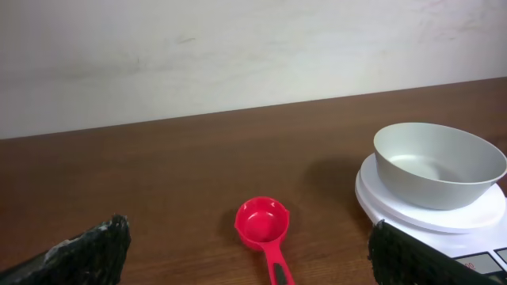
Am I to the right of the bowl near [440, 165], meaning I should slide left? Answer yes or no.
no
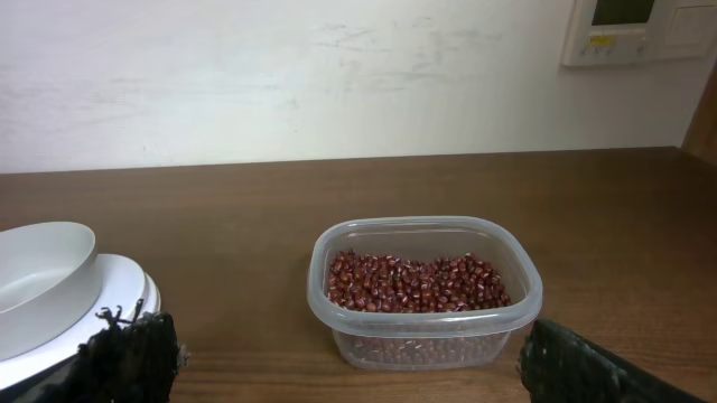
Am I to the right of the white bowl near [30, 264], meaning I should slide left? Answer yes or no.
yes
